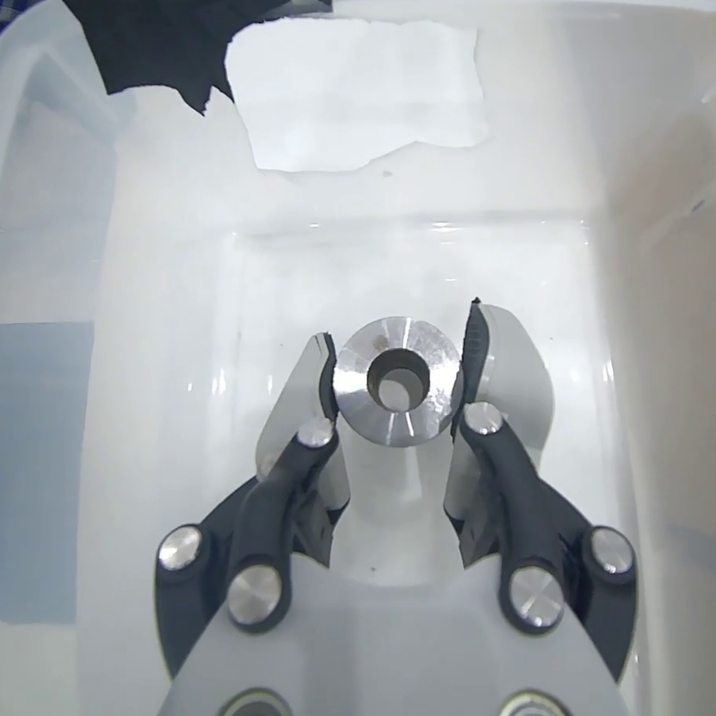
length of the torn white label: 70 mm
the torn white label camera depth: 106 mm
